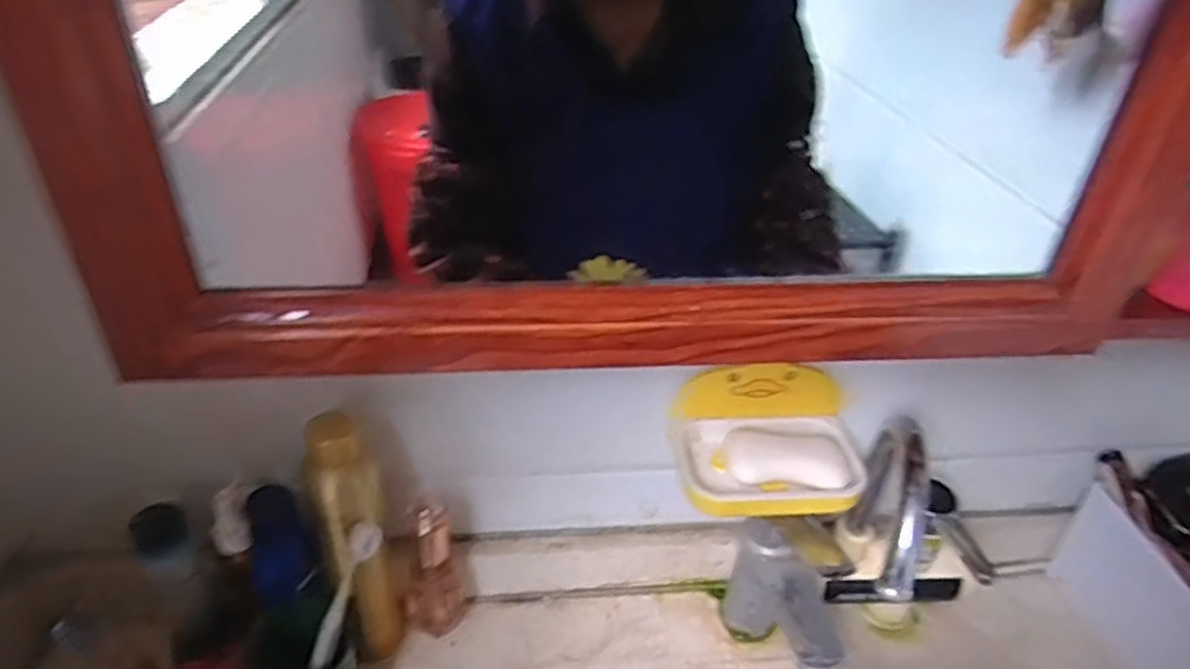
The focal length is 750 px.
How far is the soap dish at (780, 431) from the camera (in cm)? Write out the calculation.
Opposite edges: (671, 444), (855, 444)
Physical size ~ 13.6 cm
Size in the image = 855 - 671 = 184 px
Depth = focal length * physical size / size in the image = 750 * 13.6 / 184 = 55.4 cm
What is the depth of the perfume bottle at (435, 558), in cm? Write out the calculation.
Opposite edges: (434, 498), (433, 636)
Physical size ~ 11.1 cm
Size in the image = sqrt((434 - 433)**2 + (636 - 498)**2) = 138 px
Depth = focal length * physical size / size in the image = 750 * 11.1 / 138 = 60.3 cm
